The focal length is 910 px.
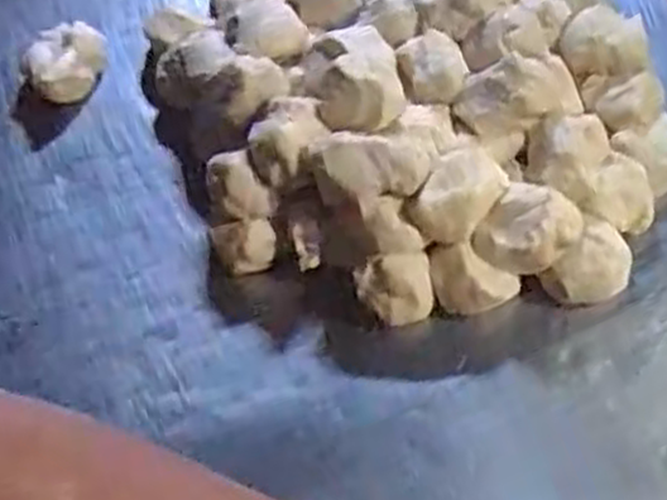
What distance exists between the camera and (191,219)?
622mm

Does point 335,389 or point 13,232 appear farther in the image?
point 13,232

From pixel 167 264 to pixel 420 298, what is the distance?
6.73 inches

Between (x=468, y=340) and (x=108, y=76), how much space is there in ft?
1.133

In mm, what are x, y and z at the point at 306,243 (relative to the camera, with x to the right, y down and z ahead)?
(-16, -5, 561)

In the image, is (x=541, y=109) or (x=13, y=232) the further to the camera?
(x=13, y=232)

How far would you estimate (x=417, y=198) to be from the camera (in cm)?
52.2

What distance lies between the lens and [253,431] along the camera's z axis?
51.5cm

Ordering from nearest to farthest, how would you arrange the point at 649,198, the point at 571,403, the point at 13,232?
the point at 571,403
the point at 649,198
the point at 13,232

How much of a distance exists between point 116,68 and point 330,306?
27.5 cm

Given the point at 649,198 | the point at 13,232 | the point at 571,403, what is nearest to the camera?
the point at 571,403

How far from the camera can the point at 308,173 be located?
550 millimetres

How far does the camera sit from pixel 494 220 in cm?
52.8

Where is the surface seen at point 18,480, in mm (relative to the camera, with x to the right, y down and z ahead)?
(-106, 77, 325)

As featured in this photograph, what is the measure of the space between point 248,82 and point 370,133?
0.089m

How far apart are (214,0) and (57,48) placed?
0.120 meters

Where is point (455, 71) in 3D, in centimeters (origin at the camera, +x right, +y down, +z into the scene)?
(7.6, -11.2, 55.9)

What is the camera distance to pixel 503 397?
0.511m

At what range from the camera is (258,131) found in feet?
1.839

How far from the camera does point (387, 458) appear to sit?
502 millimetres

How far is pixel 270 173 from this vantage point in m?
0.554

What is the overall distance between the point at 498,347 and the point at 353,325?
85 millimetres
